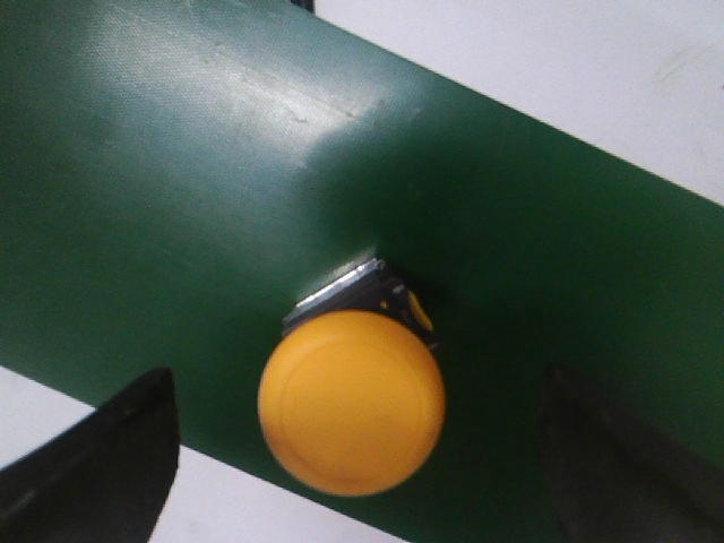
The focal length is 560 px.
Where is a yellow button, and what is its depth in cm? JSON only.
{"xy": [353, 393], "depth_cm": 11.3}
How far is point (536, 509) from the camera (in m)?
0.19
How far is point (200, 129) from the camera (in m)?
0.17
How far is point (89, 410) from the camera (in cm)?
26.4
